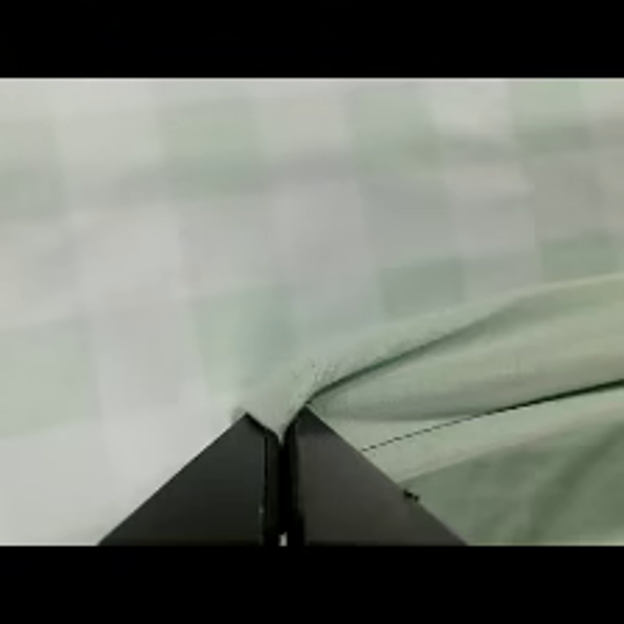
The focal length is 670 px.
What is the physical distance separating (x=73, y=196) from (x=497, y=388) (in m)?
0.178

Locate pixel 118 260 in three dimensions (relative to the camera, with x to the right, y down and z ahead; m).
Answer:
(-0.065, -0.024, 0.254)

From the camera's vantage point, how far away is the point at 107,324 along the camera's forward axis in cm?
25.0

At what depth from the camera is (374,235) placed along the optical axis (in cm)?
27.8

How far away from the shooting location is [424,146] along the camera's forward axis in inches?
11.33

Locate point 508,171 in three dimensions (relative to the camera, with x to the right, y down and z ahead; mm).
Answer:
(96, -67, 296)

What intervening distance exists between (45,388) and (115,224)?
0.067 meters

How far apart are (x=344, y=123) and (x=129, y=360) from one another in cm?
13.1

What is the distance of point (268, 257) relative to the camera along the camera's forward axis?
0.267 metres

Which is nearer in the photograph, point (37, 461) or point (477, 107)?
point (37, 461)

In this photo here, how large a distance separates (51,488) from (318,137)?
0.563 ft

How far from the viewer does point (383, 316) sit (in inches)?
10.85

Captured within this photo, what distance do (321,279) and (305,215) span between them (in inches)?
1.06

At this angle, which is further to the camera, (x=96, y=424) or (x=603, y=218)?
(x=603, y=218)

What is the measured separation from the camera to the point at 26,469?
9.40 inches

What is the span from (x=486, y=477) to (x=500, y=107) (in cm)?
16.4

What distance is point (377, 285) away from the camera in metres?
0.276

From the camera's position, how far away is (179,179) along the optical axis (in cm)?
26.2

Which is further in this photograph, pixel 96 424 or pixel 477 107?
pixel 477 107

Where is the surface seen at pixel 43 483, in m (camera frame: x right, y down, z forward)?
(-0.089, 0.058, 0.240)

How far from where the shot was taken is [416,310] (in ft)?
0.913
